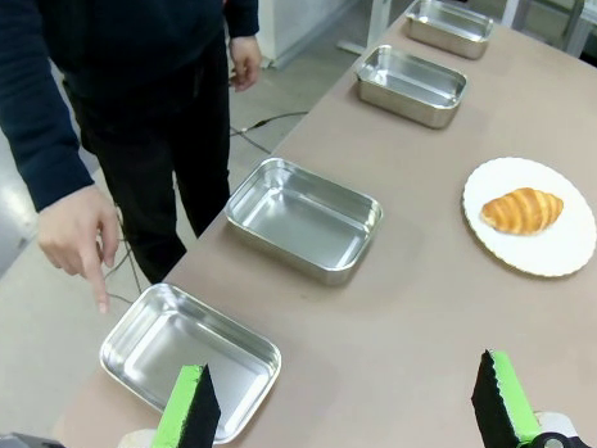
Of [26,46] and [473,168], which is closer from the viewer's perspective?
[26,46]

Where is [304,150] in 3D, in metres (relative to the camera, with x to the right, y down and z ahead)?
(0.010, -0.116, 0.731)

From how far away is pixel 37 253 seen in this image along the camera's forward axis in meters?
1.68

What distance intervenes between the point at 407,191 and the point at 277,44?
70.42 inches

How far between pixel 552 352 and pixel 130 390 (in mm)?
531

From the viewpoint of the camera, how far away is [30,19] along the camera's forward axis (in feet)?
1.51

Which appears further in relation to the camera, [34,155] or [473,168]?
[473,168]

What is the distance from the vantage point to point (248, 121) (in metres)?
2.10

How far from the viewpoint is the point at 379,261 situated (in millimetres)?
611

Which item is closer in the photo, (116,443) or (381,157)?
(116,443)

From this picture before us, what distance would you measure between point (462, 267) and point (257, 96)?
178.2 centimetres

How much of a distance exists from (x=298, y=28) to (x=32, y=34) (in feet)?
6.73

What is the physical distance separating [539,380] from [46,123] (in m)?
0.67

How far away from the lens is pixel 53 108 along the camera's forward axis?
48.1cm

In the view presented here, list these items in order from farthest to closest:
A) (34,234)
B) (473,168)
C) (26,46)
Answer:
(34,234), (473,168), (26,46)

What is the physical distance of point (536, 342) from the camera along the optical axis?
1.758 ft

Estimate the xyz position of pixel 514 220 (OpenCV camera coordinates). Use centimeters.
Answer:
(30.7, -0.8, 61.6)

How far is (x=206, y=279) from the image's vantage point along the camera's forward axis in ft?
1.95

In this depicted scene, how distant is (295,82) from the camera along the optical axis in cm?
226.7

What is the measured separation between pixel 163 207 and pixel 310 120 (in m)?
0.47

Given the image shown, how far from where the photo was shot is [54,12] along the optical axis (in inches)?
22.22

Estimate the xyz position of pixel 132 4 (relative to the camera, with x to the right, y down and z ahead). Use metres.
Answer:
(-0.244, -0.325, 0.606)

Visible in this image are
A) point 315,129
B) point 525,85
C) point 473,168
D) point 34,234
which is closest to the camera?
point 473,168
